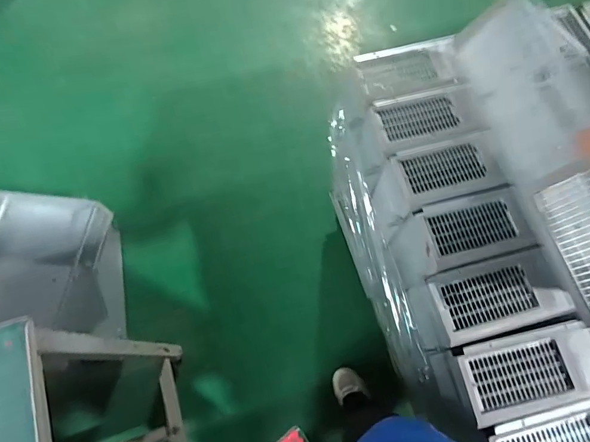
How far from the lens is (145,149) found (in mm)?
1696

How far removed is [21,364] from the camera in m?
0.61

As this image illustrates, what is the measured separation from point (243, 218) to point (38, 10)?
60.22 inches

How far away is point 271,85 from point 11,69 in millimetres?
1325

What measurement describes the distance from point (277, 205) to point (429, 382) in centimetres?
110.2

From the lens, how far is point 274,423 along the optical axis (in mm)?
1362

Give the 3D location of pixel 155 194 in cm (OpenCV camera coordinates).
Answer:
(-57.3, -11.0, 167.5)

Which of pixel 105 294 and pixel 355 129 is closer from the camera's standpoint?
pixel 355 129

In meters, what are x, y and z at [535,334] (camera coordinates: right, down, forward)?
(0.388, 0.183, 0.614)

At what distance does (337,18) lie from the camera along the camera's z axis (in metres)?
1.84

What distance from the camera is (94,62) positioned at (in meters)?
2.31

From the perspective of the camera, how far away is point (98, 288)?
122.7cm

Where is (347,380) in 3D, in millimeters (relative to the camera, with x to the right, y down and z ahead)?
(174, 518, 1278)

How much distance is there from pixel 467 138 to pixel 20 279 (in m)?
1.18

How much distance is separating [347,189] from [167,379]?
2.543 ft

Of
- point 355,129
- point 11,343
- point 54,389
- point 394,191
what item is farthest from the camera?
point 54,389

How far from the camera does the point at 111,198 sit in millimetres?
1644

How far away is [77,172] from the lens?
1623 millimetres

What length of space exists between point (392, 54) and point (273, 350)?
3.571 feet

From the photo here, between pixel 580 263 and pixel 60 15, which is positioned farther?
pixel 60 15

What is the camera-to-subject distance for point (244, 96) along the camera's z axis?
67.64 inches

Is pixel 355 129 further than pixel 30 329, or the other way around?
pixel 355 129

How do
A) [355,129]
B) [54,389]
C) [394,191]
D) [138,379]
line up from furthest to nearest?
[138,379]
[54,389]
[355,129]
[394,191]
